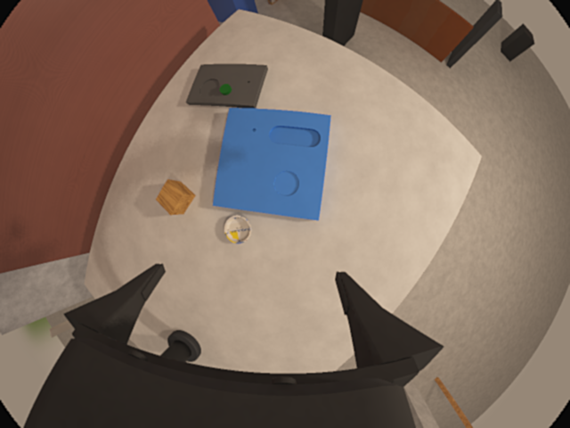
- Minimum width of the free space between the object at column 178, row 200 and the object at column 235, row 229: 8.7 cm
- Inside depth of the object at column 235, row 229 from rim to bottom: 1.0 cm
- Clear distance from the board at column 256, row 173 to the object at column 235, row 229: 1.1 cm
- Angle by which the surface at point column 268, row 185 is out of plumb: 90 deg
